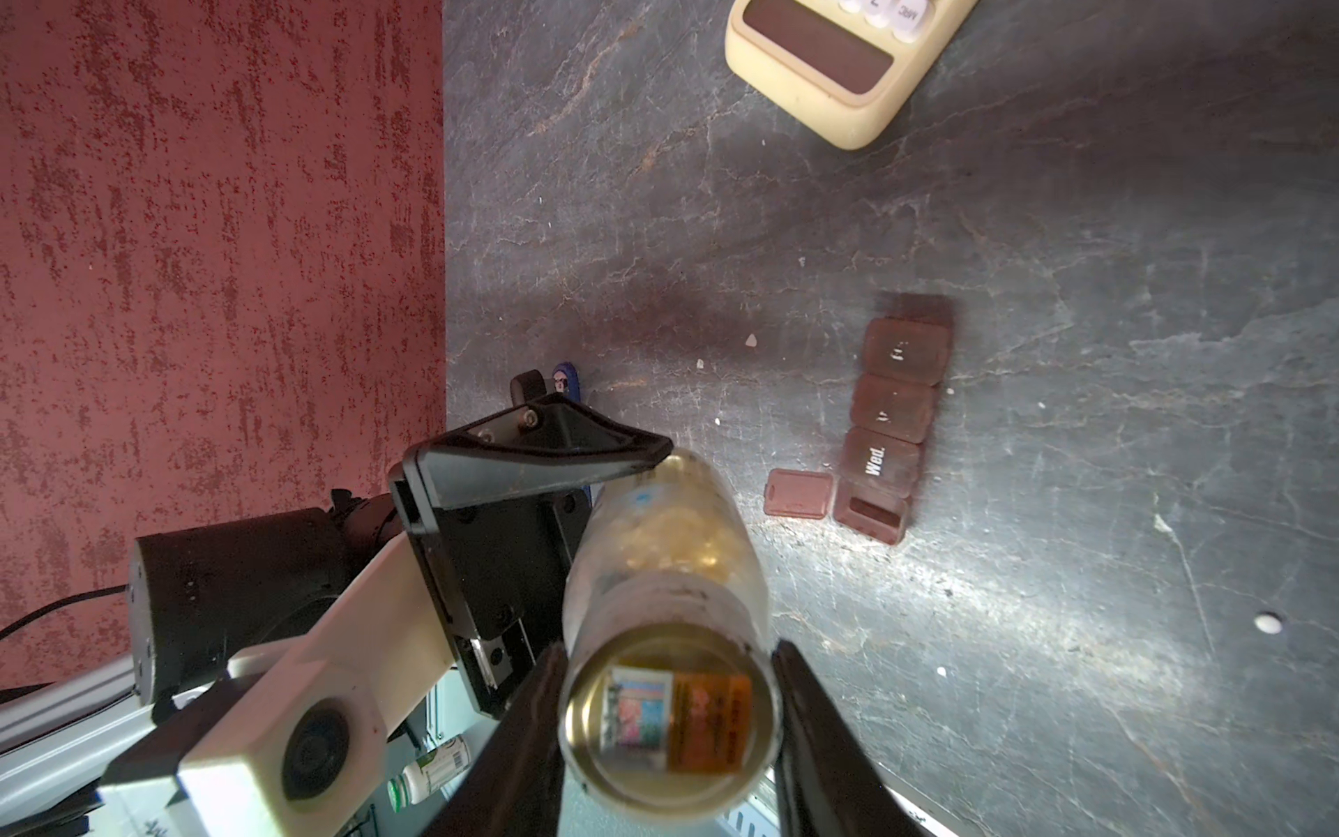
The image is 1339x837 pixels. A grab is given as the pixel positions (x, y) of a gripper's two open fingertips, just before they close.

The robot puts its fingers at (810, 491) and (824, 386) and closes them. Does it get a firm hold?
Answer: No

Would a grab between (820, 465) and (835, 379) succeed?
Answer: No

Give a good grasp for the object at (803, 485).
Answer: [[801, 536], [815, 435]]

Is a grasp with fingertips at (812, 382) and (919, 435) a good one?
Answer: No

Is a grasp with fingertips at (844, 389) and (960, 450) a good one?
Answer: Yes

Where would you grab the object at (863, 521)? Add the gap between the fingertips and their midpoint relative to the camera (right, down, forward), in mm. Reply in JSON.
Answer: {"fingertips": [[842, 414], [956, 445]], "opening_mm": 62, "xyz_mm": [131, 12, 266]}

